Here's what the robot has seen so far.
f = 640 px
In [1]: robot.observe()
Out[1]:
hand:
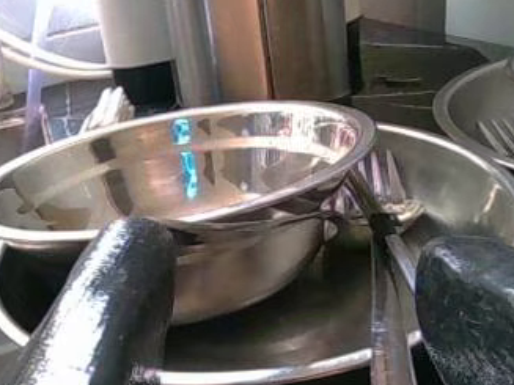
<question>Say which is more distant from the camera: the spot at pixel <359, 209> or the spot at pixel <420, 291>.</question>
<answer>Between the spot at pixel <359, 209> and the spot at pixel <420, 291>, the one lying at greater depth is the spot at pixel <359, 209>.</answer>
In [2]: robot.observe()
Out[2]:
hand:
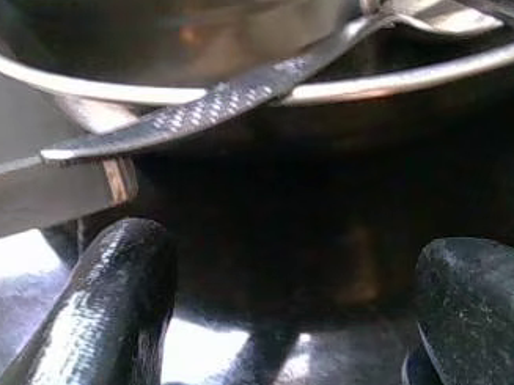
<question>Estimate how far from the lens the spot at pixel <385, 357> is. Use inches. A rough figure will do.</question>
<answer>The spot at pixel <385, 357> is at a depth of 4 inches.</answer>
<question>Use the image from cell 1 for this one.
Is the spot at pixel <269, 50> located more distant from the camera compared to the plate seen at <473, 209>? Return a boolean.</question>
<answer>true</answer>
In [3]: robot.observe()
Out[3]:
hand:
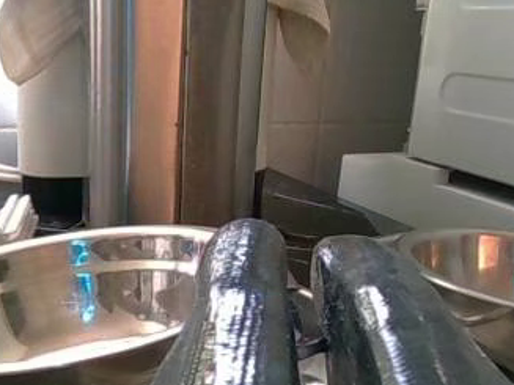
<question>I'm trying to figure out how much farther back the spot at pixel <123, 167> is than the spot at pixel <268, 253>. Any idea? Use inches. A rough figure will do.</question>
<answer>The distance from the camera to the spot at pixel <123, 167> exceeds that to the spot at pixel <268, 253> by 12 inches.</answer>
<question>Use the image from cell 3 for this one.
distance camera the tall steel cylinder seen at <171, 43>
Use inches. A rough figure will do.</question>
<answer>Seen from the camera, the tall steel cylinder seen at <171, 43> lies at a depth of 15 inches.</answer>
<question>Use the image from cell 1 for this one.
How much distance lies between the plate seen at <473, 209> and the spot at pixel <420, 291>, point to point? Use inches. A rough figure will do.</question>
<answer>The spot at pixel <420, 291> lies at a distance from the plate seen at <473, 209> of about 5 inches.</answer>
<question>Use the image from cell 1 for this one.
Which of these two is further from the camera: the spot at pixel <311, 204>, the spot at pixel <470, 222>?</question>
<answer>Comparing the spot at pixel <311, 204> with the spot at pixel <470, 222>, the object at greater depth is the spot at pixel <470, 222>.</answer>
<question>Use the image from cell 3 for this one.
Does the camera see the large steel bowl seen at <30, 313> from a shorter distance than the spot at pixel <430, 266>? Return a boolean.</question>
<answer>true</answer>
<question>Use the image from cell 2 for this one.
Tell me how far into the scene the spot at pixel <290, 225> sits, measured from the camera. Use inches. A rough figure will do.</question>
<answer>In camera coordinates, the spot at pixel <290, 225> has a depth of 5 inches.</answer>
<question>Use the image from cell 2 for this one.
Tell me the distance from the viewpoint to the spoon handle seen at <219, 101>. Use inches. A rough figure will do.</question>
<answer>Relative to the camera, the spoon handle seen at <219, 101> sits at a depth of 4 inches.</answer>
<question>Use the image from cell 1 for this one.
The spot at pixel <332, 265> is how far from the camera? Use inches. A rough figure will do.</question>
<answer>The scene depth at the spot at pixel <332, 265> is 9 inches.</answer>
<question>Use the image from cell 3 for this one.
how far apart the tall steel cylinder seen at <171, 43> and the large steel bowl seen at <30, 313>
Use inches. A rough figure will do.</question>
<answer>Measured in 3D, the distance from the tall steel cylinder seen at <171, 43> to the large steel bowl seen at <30, 313> is 7 inches.</answer>
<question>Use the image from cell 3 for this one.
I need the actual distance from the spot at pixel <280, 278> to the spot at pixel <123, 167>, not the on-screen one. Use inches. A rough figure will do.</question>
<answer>As the crow flies, the spot at pixel <280, 278> to the spot at pixel <123, 167> is 12 inches.</answer>
